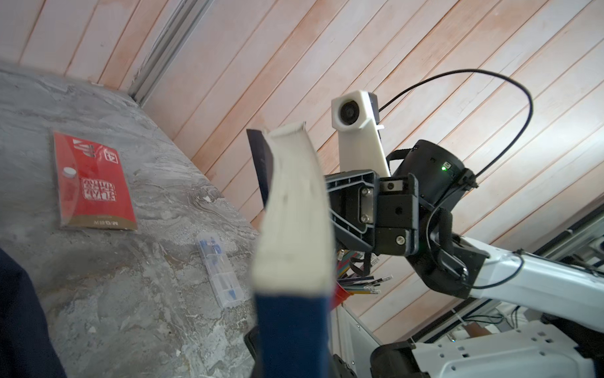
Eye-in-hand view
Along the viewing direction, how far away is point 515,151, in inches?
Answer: 23.2in
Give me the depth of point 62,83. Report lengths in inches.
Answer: 15.2in
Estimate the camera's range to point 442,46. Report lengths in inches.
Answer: 21.9in
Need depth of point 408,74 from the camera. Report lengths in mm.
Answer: 572mm
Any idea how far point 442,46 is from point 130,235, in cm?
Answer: 73.7cm
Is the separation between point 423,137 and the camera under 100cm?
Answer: Yes
